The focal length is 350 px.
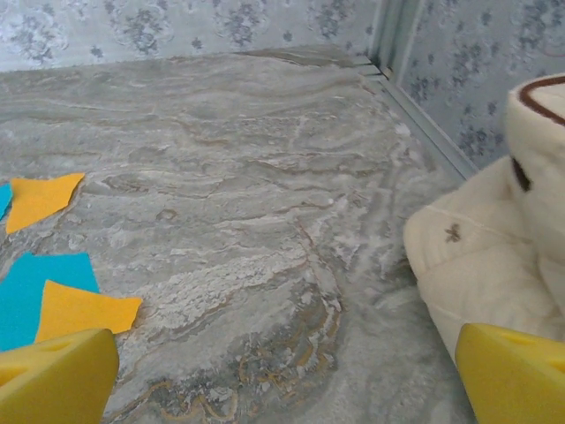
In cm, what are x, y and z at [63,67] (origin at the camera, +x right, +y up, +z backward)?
(-26.1, 17.1, -40.3)

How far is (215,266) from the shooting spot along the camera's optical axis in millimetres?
226

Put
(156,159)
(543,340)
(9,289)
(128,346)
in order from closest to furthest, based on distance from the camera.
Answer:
1. (543,340)
2. (128,346)
3. (9,289)
4. (156,159)

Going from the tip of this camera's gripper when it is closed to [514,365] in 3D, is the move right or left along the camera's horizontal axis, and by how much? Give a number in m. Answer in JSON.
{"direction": "right", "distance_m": 0.048}

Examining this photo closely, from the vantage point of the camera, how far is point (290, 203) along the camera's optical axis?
0.872 feet

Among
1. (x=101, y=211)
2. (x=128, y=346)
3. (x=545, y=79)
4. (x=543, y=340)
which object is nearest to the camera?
(x=543, y=340)

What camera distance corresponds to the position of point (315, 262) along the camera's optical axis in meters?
0.230

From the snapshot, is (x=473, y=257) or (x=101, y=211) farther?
(x=101, y=211)

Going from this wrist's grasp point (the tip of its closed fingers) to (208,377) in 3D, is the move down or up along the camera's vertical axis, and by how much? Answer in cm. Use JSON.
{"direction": "down", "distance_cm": 5.2}

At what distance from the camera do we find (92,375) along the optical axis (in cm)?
8.4

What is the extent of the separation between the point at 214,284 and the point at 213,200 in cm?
7.4

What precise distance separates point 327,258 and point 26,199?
0.232 metres

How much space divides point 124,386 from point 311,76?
35.6cm

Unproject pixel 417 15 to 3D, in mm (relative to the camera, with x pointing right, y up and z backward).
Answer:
(161, 237, -411)

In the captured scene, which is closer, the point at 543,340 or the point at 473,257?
the point at 543,340

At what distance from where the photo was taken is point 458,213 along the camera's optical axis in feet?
0.629

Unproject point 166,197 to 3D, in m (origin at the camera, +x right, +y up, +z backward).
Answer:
(-0.091, 0.012, -0.267)

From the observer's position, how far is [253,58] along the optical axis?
42.9cm

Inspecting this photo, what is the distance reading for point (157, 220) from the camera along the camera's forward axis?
251 millimetres

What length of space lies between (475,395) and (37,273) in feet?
0.803

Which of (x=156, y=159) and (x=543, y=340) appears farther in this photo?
(x=156, y=159)

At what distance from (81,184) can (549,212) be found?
0.982 feet

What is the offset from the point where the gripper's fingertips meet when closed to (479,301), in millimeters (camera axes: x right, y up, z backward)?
(88, -5, -62)

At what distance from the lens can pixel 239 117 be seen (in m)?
0.343

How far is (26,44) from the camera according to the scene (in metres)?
0.379

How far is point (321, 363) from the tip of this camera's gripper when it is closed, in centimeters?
10.6

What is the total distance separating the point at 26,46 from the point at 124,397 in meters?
0.403
